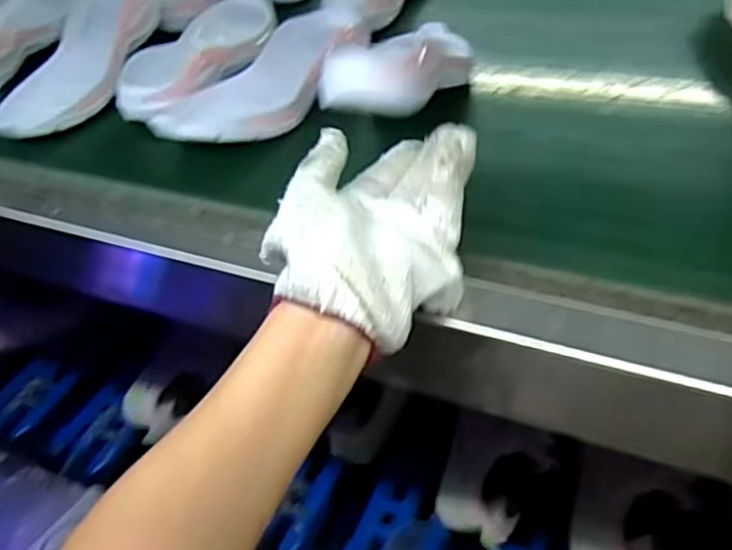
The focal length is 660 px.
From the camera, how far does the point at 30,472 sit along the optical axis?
2.719 ft

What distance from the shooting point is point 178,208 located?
0.496m

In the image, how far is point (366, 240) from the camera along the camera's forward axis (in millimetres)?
359

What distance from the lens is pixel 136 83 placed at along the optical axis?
585 mm

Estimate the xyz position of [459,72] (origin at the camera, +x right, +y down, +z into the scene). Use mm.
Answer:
(76, -166, 546)

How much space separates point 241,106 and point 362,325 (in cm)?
30.9

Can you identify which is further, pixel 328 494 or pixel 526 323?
pixel 328 494

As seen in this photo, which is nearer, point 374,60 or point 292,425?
point 292,425

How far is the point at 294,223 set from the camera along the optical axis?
0.348 metres

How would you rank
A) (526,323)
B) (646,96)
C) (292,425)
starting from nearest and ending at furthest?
(292,425), (526,323), (646,96)

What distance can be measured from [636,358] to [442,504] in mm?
434

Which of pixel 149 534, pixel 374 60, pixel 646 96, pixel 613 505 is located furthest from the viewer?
pixel 613 505

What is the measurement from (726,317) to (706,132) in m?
0.188

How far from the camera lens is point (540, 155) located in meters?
0.508

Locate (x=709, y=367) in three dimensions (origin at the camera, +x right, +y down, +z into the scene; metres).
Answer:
(0.178, 0.048, 0.349)

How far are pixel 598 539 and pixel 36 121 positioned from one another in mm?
669

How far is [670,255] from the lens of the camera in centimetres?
42.8

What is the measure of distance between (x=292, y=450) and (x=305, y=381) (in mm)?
35

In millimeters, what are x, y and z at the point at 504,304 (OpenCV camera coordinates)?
(81, 17, 391)

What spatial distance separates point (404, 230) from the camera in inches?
14.60

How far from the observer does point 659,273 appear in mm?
423

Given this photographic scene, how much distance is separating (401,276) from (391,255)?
0.015 m

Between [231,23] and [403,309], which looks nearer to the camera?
[403,309]
